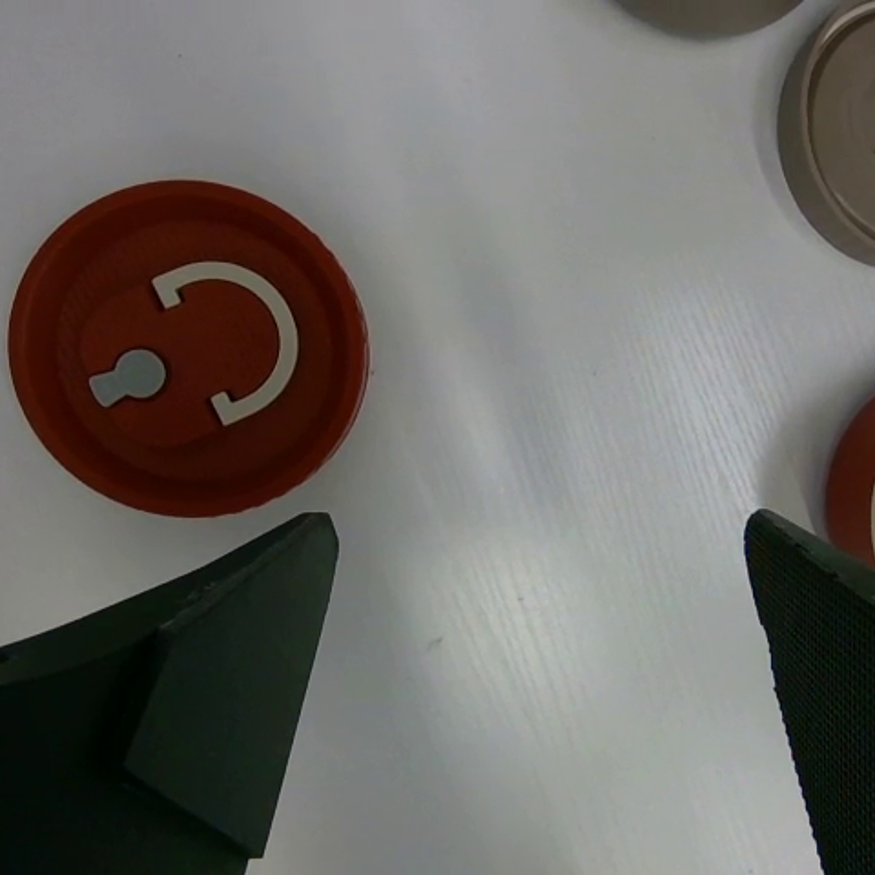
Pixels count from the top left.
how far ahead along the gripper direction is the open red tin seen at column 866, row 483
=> 3.2 in.
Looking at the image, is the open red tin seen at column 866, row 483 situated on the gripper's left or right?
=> Right, as far as I can tell.
